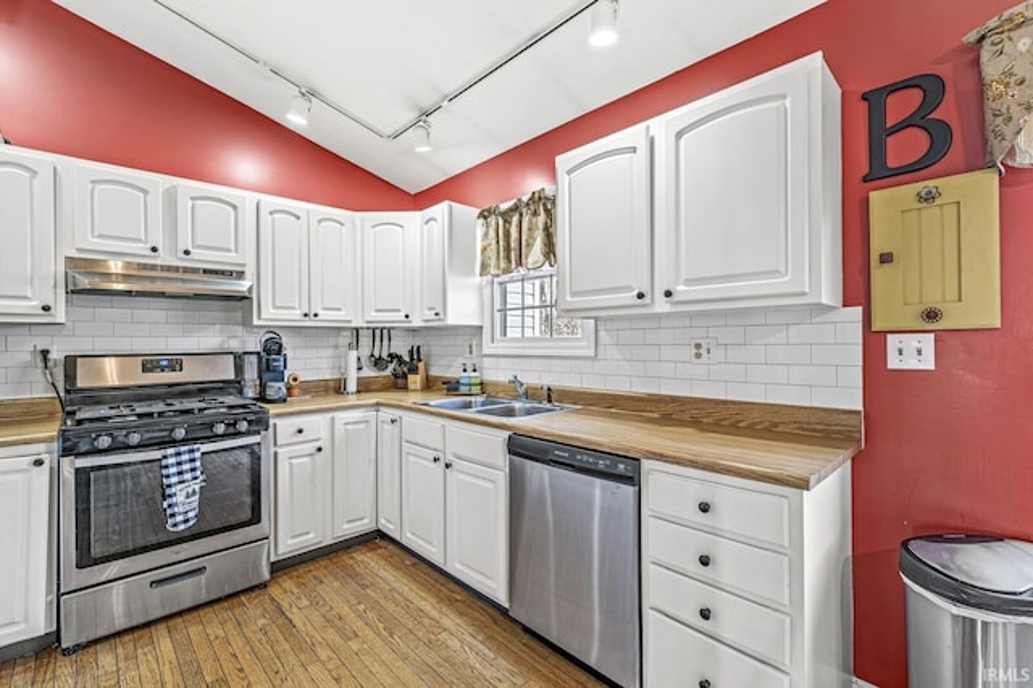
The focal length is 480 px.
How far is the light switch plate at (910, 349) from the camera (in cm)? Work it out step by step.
Edge pixels: (885, 351), (935, 351)
True span: about 17.3 cm
Apparent span = 935 - 885 = 50 px
Depth = focal length * true span / apparent span = 480 * 17.3 / 50 = 166.1 cm
